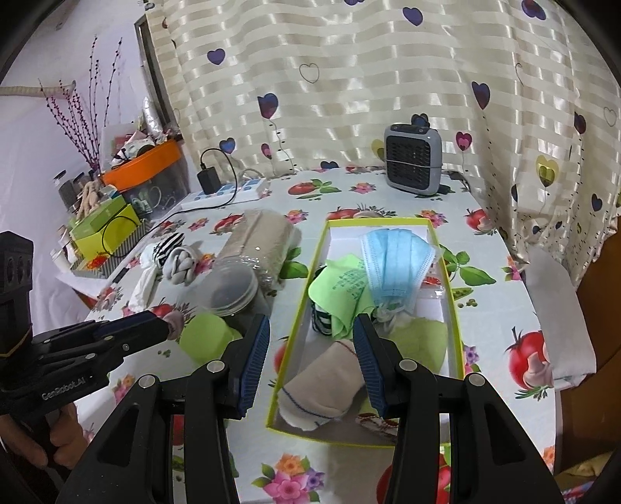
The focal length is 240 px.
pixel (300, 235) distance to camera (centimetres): 38.5
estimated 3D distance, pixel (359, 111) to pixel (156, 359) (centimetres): 61.0
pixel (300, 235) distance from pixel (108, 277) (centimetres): 51.2
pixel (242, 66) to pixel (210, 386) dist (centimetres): 64.7
